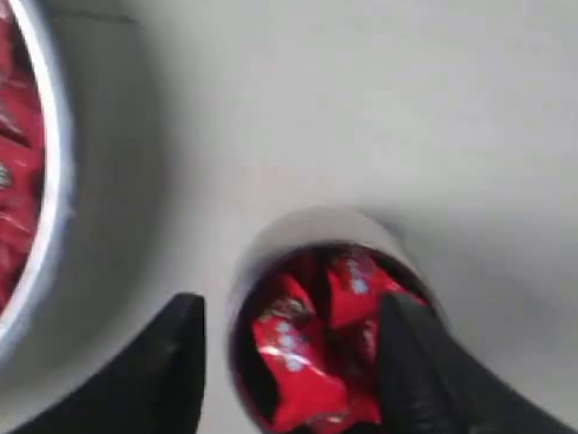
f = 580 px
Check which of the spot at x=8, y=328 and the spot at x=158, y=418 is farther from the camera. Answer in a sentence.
Comparing the spot at x=158, y=418 and the spot at x=8, y=328, the more distant object is the spot at x=8, y=328.
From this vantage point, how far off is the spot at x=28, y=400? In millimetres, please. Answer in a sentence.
The distance between the lens and the spot at x=28, y=400 is 258 mm.
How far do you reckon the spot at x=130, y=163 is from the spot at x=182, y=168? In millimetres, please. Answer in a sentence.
In the real scene, the spot at x=130, y=163 and the spot at x=182, y=168 are separated by 22 mm, point to point.
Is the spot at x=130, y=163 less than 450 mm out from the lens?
Yep
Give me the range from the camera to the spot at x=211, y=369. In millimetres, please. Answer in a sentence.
The spot at x=211, y=369 lies at roughly 254 mm from the camera.
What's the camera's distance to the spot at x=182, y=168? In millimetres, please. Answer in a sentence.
The picture puts the spot at x=182, y=168 at a depth of 241 mm.
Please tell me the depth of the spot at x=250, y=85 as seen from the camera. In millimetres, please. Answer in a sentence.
In this image, the depth of the spot at x=250, y=85 is roughly 235 mm.
